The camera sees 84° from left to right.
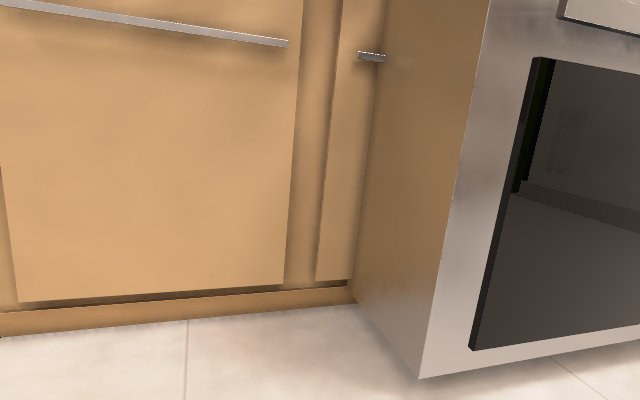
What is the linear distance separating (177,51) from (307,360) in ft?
2.33

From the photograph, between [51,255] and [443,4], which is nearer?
[443,4]

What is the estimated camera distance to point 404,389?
2.408 ft

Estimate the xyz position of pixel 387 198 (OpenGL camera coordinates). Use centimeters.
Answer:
(15.4, 0.3, -81.0)

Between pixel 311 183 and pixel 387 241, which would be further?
pixel 311 183

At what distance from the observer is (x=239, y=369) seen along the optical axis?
74.6 centimetres

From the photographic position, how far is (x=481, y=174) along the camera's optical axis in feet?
2.00

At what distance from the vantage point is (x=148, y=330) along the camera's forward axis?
0.84 meters

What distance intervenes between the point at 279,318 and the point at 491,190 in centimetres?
61.0

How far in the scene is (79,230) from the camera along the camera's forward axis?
0.75 m

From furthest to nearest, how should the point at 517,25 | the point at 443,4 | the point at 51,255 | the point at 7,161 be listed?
the point at 51,255
the point at 7,161
the point at 443,4
the point at 517,25

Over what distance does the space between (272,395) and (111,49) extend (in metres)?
0.73

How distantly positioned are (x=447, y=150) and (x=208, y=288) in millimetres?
634

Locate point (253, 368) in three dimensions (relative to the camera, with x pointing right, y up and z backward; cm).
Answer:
(-14.1, -35.6, -75.2)

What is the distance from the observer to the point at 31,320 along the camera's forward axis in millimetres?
782

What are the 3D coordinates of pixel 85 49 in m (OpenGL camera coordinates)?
(-0.442, 0.284, -0.671)

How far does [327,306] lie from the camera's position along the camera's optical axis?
1016 millimetres

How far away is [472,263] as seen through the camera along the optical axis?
657 mm

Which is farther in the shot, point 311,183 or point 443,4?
point 311,183

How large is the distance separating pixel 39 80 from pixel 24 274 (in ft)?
1.30

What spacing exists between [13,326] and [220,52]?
74.3 cm

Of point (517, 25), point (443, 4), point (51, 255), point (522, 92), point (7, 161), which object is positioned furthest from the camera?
point (51, 255)

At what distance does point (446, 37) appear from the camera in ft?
2.04
